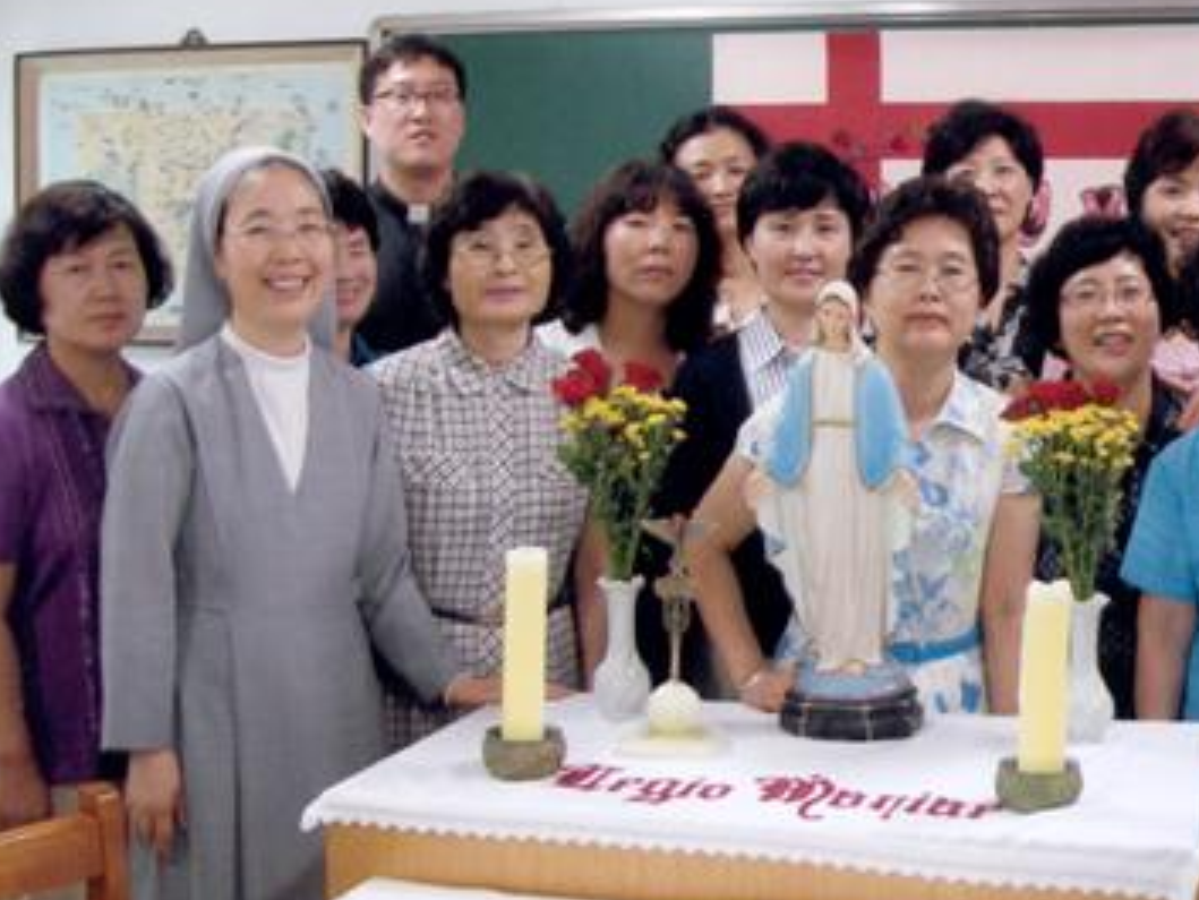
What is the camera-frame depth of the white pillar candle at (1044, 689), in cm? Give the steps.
Edges: (1050, 582), (1040, 774)
Actual size across the view ≈ 21.3 cm
Size in pixels = sqrt((1050 - 1040)^2 + (774 - 582)^2) = 192 px
Focal length ≈ 1800 px
Distance from the camera = focal length * actual size / size in pixels = 1800 * 21.3 / 192 = 199.7 cm
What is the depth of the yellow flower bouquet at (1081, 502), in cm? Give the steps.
Edges: (1041, 382), (1099, 590)
Actual size across the view ≈ 26.3 cm
Size in pixels = sqrt((1099 - 1041)^2 + (590 - 382)^2) = 216 px
Distance from the camera = focal length * actual size / size in pixels = 1800 * 26.3 / 216 = 219.2 cm
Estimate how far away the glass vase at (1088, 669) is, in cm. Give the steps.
Edges: (1096, 592), (1095, 742)
Actual size across the view ≈ 18.8 cm
Size in pixels = sqrt((1096 - 1095)^2 + (742 - 592)^2) = 150 px
Distance from the camera = focal length * actual size / size in pixels = 1800 * 18.8 / 150 = 225.6 cm
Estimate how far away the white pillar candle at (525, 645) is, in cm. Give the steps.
Edges: (527, 546), (522, 742)
Actual size across the view ≈ 23.2 cm
Size in pixels = sqrt((527 - 522)^2 + (742 - 546)^2) = 196 px
Distance from the camera = focal length * actual size / size in pixels = 1800 * 23.2 / 196 = 213.1 cm
